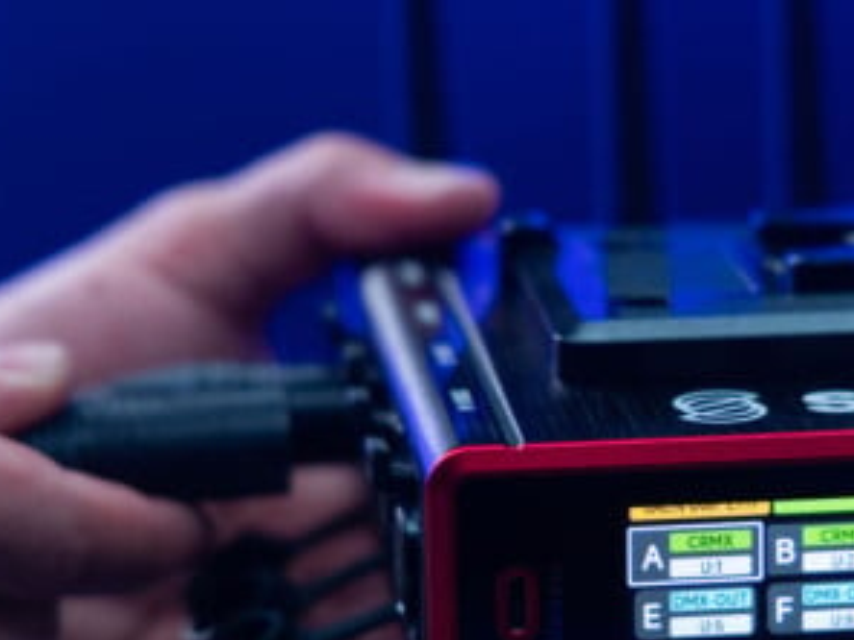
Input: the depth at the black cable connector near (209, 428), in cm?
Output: 64.9 centimetres
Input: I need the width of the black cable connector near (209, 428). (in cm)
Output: 2.2 centimetres
